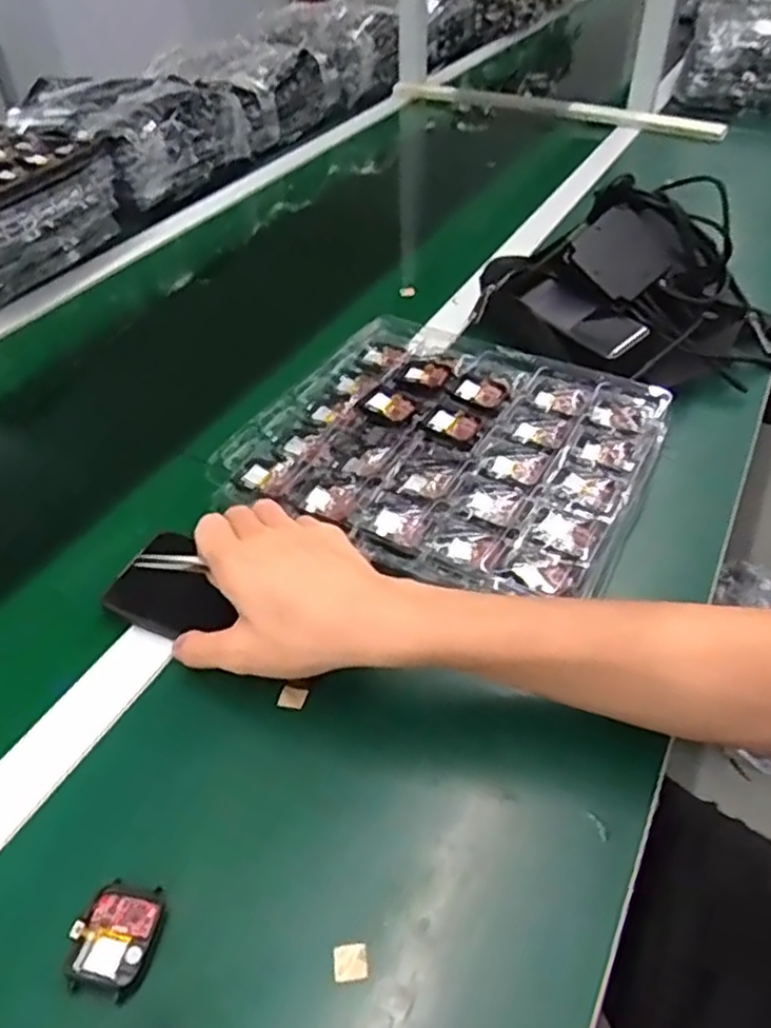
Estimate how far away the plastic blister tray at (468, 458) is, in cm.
59.1
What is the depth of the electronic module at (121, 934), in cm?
35.6
